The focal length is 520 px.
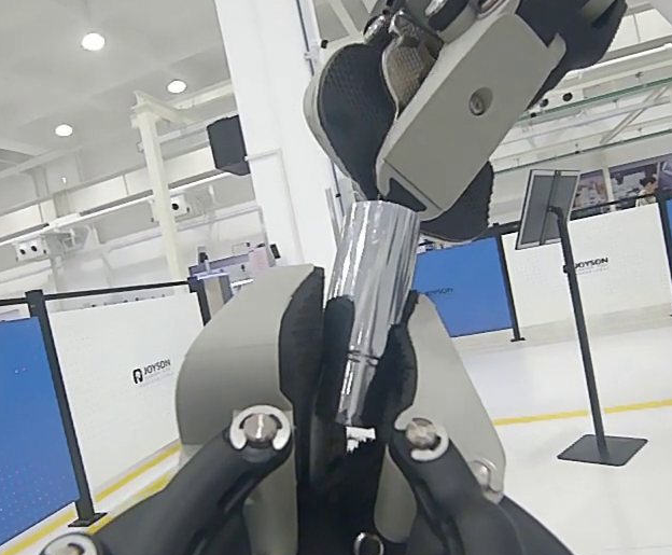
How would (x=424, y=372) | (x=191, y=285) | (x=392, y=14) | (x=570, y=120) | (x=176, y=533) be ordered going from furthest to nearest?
(x=570, y=120)
(x=191, y=285)
(x=392, y=14)
(x=424, y=372)
(x=176, y=533)

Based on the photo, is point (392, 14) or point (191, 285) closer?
point (392, 14)

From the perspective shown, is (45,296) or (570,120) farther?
(570,120)

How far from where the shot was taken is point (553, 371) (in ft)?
12.035

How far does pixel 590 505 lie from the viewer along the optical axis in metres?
1.803

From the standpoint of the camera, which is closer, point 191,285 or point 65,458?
point 65,458

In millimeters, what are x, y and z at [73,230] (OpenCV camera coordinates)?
(-3057, -557, 5893)

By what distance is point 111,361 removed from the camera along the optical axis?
2916 mm

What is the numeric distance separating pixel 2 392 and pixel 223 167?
11.723 feet

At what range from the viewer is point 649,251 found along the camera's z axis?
4.678 metres

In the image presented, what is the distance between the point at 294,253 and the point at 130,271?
208.9 centimetres

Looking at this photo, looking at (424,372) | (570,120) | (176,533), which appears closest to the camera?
(176,533)

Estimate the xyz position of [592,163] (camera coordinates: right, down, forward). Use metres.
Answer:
(2.974, -1.319, 6.124)

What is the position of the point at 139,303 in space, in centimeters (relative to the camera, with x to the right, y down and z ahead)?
(-126.9, 16.6, 327.3)

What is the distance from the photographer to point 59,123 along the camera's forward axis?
585.4 centimetres

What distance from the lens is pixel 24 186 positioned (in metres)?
5.983

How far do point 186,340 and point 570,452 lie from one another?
2.536 m

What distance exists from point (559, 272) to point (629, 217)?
77.0 centimetres

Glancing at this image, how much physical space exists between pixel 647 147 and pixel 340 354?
6897mm

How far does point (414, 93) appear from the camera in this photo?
135mm

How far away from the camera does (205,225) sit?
5.843m

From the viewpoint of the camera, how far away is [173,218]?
5.677 metres

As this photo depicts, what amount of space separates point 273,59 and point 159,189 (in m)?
1.886
